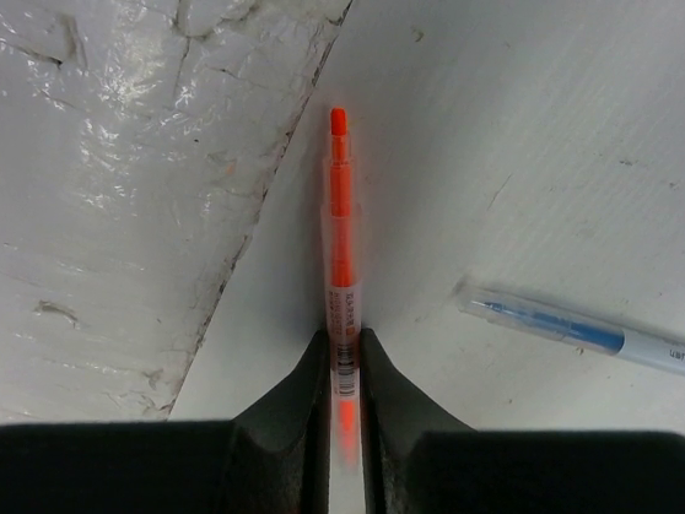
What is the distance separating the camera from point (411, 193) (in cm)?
11.8

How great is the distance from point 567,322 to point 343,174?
85 mm

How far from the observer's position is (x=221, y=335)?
0.14 m

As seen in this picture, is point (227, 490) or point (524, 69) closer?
point (227, 490)

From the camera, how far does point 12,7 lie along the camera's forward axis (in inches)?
3.41

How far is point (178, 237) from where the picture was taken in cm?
11.8

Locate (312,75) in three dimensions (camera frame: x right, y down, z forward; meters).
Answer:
(-0.006, -0.037, 0.099)

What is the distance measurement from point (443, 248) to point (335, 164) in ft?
0.13

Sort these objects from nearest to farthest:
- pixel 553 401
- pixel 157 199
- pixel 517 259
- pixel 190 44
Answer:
1. pixel 190 44
2. pixel 157 199
3. pixel 517 259
4. pixel 553 401

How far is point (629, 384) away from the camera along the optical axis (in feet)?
0.55

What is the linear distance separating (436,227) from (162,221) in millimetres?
67

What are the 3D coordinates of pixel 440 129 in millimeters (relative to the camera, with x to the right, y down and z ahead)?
(22, -29, 109)

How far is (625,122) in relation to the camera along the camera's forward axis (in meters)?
0.11

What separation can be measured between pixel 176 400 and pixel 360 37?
0.413 ft

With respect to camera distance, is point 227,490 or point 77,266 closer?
point 227,490

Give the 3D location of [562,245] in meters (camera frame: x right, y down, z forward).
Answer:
(0.060, -0.003, 0.130)

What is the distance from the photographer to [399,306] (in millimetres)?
140

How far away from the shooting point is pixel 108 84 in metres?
0.10

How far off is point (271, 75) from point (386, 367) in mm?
65

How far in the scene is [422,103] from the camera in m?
0.10

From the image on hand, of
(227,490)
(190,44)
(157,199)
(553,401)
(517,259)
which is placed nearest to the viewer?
(227,490)

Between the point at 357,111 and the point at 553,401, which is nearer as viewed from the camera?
the point at 357,111

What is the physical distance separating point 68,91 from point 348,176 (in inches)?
2.32
